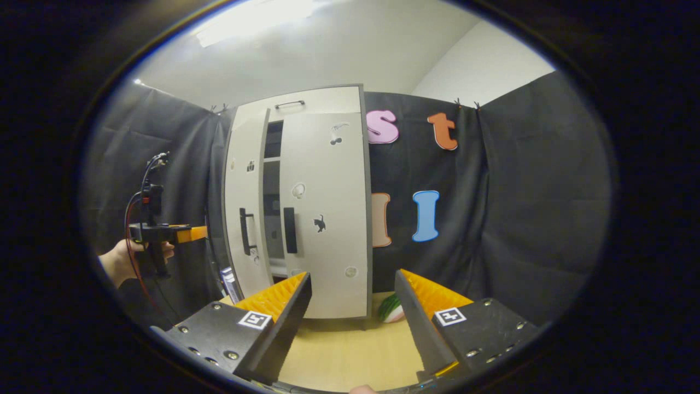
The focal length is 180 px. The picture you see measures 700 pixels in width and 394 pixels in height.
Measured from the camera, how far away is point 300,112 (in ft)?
1.91

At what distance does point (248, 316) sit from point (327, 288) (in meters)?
0.53

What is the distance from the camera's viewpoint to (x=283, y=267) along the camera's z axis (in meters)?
0.67

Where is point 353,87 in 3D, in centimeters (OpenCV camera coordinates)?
(1.1, -53.3, 58.8)

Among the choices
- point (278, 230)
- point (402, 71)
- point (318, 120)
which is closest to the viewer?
point (318, 120)

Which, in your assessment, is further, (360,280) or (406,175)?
(406,175)

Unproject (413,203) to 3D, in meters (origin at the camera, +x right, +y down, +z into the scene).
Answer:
(0.345, 0.014, 0.927)

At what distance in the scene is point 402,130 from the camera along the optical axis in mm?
920

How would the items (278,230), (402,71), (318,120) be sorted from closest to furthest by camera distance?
(318,120) → (278,230) → (402,71)

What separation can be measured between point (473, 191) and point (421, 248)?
51.5 centimetres

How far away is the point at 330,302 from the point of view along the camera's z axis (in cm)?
51.9

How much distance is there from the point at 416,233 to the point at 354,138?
2.308ft

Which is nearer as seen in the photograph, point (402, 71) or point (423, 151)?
point (423, 151)

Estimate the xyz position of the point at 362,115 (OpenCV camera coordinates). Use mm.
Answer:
(43, -343, 550)

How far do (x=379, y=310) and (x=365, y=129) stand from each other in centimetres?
88.0

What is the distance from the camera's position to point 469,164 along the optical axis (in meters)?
0.91

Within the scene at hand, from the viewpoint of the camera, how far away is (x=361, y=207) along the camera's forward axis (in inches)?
20.61

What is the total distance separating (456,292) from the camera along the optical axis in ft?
3.08

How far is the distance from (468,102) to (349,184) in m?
1.48

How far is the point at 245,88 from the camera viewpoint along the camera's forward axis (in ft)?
5.32

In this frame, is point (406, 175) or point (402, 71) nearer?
point (406, 175)

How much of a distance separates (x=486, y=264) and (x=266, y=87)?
3227 millimetres

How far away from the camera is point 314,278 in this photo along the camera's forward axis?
20.31 inches
